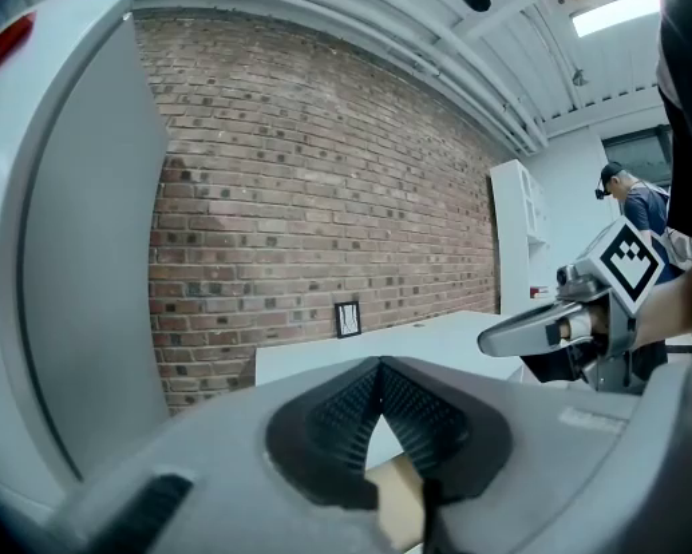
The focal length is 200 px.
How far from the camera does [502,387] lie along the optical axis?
6.1cm

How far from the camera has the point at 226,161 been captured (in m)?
0.678

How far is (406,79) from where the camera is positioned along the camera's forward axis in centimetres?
105.8

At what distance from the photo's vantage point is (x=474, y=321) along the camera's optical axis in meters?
0.942

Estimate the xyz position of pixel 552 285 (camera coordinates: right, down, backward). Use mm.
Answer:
(2232, 147, -1548)

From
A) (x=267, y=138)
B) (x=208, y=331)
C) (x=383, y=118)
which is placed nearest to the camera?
(x=208, y=331)

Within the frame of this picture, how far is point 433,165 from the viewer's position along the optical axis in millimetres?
1135

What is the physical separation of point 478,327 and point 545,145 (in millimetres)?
2661

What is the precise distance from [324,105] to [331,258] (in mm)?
789

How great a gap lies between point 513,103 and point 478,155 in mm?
662

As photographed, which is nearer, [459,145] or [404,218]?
[404,218]

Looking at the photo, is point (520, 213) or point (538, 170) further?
point (538, 170)

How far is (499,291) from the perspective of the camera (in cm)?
150.0

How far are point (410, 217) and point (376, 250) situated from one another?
0.304 metres

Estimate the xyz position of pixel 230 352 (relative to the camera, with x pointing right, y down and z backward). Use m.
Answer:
(-0.436, 0.286, -0.712)

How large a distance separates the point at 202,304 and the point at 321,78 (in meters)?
1.222

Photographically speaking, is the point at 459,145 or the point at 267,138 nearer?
the point at 267,138

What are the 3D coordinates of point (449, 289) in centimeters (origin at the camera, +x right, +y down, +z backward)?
(65.7, 9.0, -119.2)

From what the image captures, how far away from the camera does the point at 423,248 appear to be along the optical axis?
1.094m

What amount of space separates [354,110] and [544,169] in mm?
2554

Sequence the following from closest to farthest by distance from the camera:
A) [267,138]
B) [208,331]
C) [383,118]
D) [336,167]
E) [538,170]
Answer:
1. [208,331]
2. [267,138]
3. [336,167]
4. [383,118]
5. [538,170]

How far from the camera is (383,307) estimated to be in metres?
0.985

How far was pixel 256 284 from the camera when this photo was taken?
2.461 feet
